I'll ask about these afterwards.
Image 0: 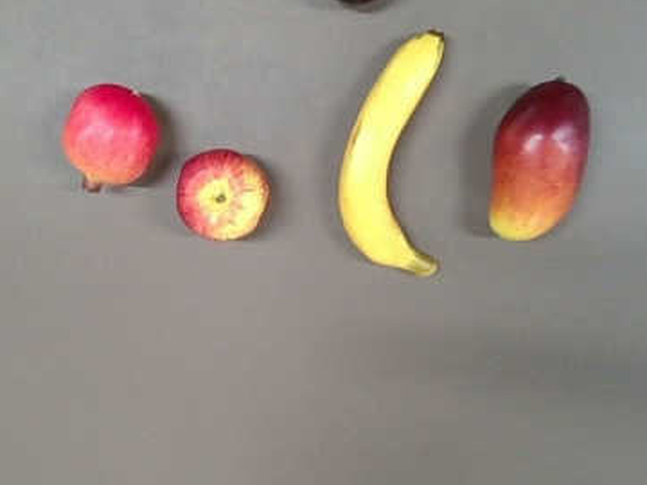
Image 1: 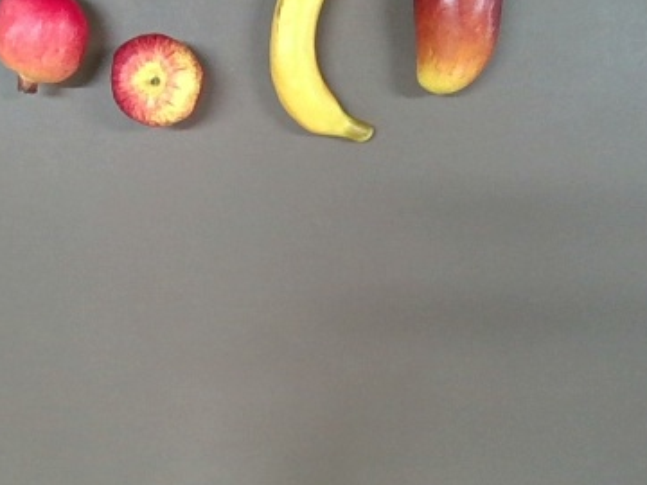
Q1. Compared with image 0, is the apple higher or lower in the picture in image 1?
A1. higher

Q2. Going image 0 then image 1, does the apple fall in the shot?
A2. no

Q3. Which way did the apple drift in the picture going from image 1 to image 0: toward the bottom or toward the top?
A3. toward the bottom

